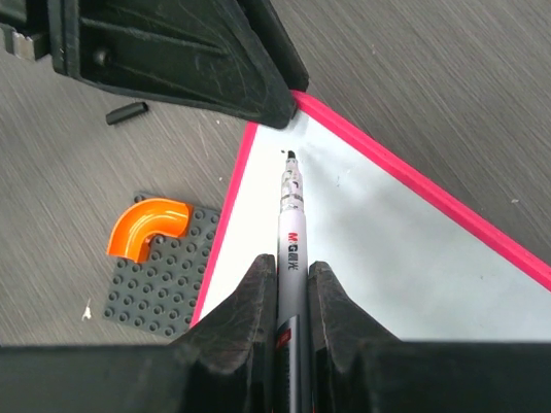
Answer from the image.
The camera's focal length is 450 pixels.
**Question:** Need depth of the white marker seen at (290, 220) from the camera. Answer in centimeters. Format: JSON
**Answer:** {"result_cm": 15.3}

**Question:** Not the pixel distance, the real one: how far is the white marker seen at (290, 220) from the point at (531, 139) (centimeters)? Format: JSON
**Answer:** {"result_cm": 31.8}

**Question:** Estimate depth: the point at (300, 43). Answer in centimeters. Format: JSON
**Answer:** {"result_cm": 42.9}

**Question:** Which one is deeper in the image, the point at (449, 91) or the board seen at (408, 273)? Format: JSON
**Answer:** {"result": "point at (449, 91)"}

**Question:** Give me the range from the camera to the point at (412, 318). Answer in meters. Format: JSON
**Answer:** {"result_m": 0.195}

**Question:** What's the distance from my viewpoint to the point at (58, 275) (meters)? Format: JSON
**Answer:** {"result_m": 0.462}

